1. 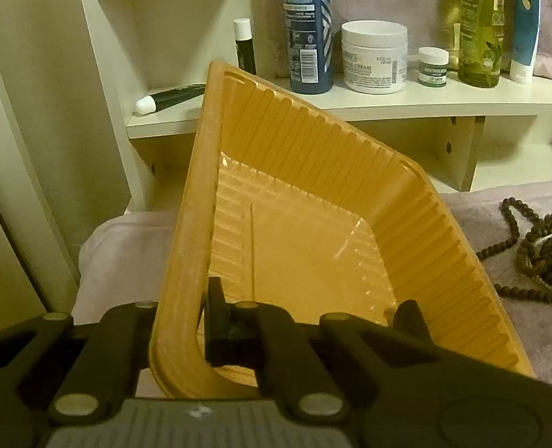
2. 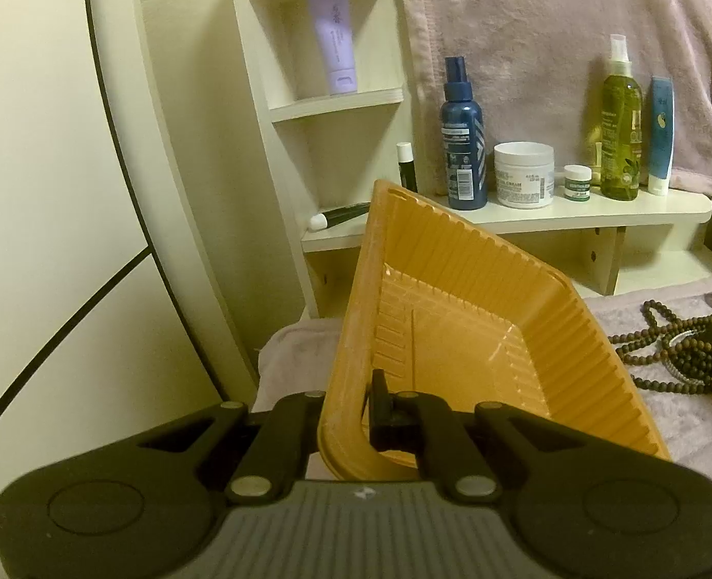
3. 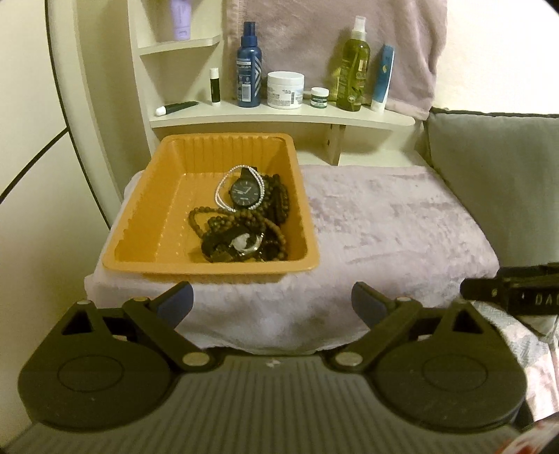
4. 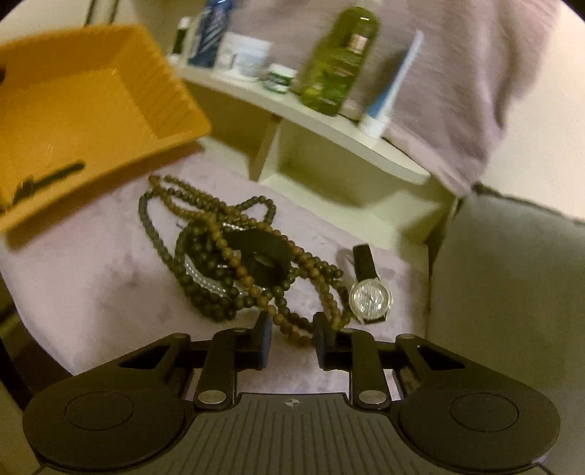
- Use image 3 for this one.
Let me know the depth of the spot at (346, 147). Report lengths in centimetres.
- 54 centimeters
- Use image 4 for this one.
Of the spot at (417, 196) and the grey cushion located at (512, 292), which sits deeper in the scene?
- the spot at (417, 196)
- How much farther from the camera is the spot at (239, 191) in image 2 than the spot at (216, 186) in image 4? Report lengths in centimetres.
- 18 centimeters
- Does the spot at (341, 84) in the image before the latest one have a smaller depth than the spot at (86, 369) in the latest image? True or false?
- false
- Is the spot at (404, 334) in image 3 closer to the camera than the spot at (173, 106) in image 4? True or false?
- true
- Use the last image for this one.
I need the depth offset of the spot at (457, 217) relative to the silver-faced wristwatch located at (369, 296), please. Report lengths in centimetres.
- 7 centimeters
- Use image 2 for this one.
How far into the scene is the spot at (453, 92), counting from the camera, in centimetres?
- 32 centimeters
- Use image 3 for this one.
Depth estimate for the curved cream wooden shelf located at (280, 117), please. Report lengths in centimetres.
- 40 centimeters
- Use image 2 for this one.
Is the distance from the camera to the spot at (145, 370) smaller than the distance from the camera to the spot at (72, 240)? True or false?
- false
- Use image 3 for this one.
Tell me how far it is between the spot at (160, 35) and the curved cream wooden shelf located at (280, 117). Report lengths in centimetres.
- 28 centimeters
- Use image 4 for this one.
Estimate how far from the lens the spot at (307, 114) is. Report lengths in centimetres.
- 25 centimeters
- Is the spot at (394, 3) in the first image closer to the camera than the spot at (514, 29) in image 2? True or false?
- false
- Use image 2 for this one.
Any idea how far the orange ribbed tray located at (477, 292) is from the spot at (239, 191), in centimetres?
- 31 centimeters
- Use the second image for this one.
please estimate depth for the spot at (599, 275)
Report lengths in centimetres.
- 38 centimeters
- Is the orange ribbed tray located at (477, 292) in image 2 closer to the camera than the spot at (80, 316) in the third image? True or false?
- false
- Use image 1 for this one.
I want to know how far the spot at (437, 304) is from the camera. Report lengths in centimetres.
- 26 centimeters
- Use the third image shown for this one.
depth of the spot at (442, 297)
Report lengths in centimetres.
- 30 centimeters
